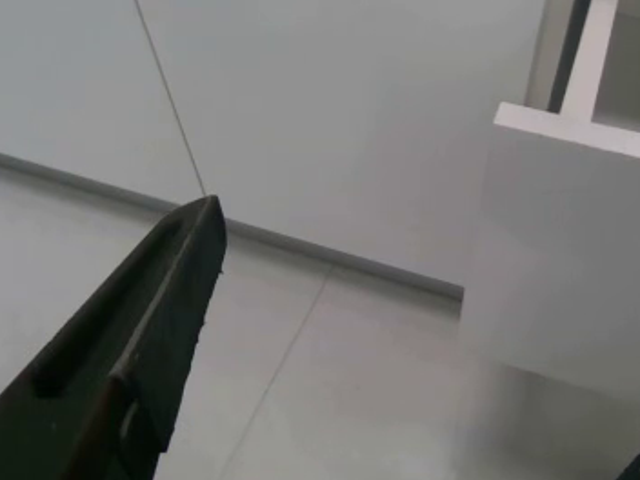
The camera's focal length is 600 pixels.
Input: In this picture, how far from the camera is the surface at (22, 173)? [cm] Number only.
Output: 104.4
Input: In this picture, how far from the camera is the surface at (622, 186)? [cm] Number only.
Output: 26.7
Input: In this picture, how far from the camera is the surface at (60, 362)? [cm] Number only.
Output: 8.9
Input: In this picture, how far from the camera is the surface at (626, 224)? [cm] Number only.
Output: 28.2
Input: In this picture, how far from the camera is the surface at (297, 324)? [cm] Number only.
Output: 83.0
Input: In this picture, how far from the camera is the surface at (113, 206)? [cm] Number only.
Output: 98.5
